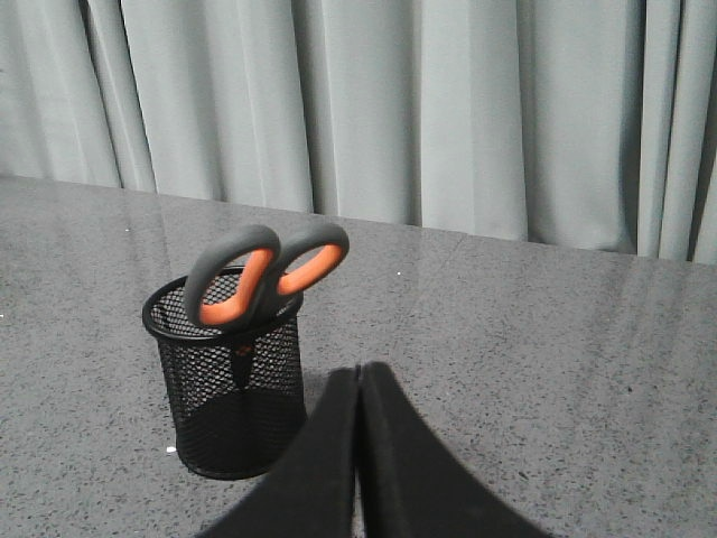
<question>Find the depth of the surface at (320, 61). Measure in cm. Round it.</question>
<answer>Roughly 69 cm</answer>
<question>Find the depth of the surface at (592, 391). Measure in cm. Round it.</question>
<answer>Roughly 38 cm</answer>
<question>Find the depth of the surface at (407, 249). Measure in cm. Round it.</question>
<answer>Roughly 62 cm</answer>
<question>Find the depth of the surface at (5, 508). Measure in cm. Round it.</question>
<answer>Roughly 30 cm</answer>
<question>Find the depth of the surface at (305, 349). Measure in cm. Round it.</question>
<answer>Roughly 43 cm</answer>
